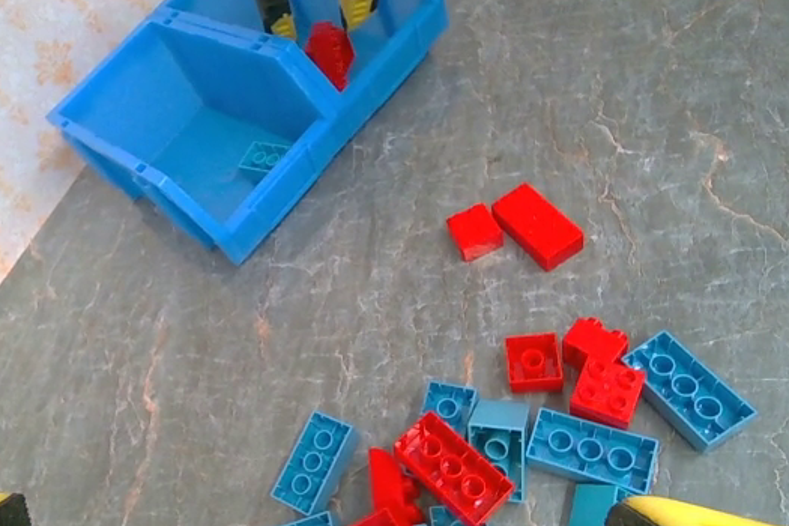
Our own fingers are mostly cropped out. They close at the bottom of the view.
| the teal-blue lego at (499, 421) approach depth from the fingertips (centimetres) | 21.3 |
| the blue brick at (689, 396) approach depth from the fingertips (centimetres) | 20.6 |
| the teal-blue lego at (499, 421) left or right of hand | right |
| lateral gap from the jaws to the blue brick at (689, 396) (centimetres) | right: 20.7 |
